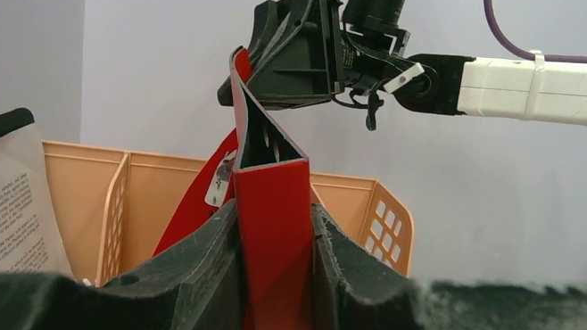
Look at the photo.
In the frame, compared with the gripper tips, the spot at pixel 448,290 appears lower.
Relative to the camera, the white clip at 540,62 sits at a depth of 35.0 centimeters.
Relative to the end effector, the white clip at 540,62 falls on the right.
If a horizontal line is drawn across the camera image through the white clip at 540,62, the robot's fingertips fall below it.
